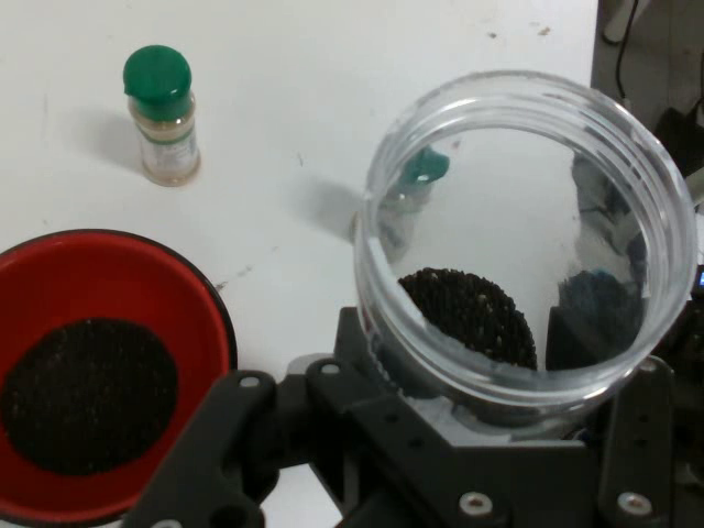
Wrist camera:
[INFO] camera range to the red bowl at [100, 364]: 39 cm
